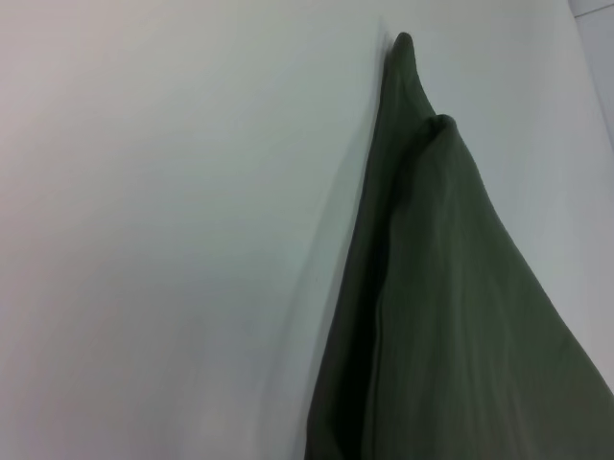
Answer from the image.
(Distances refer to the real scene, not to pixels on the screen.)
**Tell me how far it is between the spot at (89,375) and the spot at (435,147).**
approximately 18.9 cm

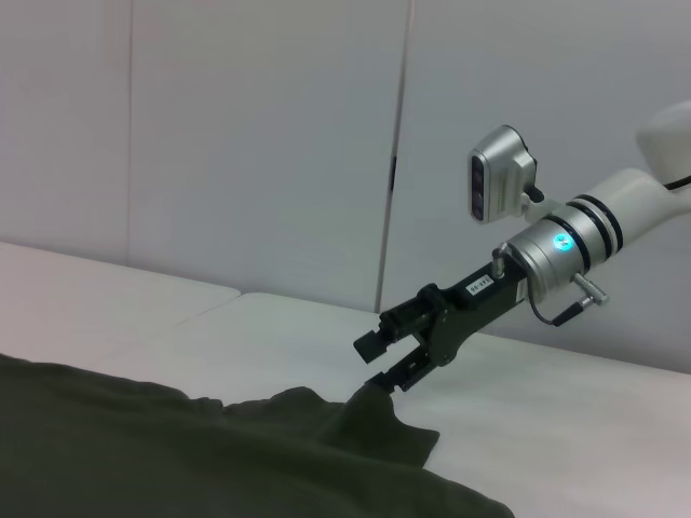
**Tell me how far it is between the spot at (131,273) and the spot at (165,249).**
approximately 5.8 cm

